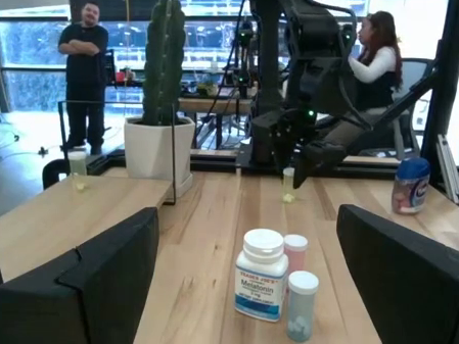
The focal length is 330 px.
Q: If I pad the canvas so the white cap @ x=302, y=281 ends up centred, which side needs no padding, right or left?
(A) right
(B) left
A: B
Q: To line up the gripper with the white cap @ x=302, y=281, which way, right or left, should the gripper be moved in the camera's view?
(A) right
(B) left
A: A
